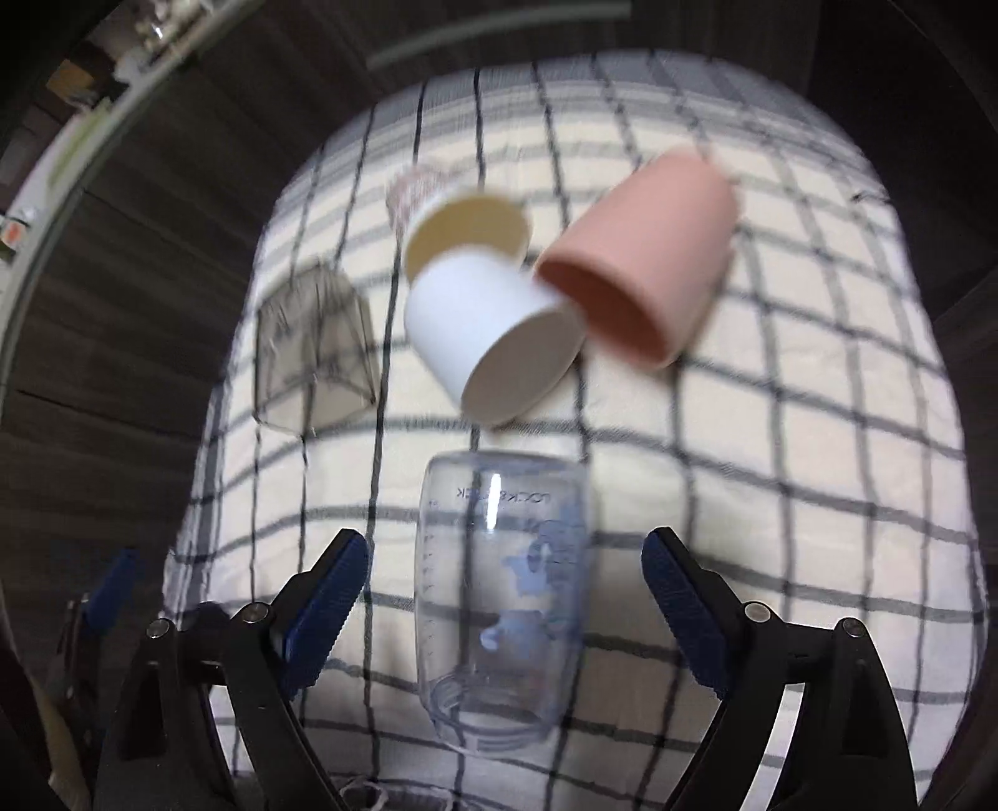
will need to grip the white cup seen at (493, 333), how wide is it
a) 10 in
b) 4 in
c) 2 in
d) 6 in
c)
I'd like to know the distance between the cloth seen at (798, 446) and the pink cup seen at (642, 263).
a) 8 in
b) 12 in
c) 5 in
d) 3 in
c)
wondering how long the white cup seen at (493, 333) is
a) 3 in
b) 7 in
a)
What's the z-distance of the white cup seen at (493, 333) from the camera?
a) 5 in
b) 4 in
a)
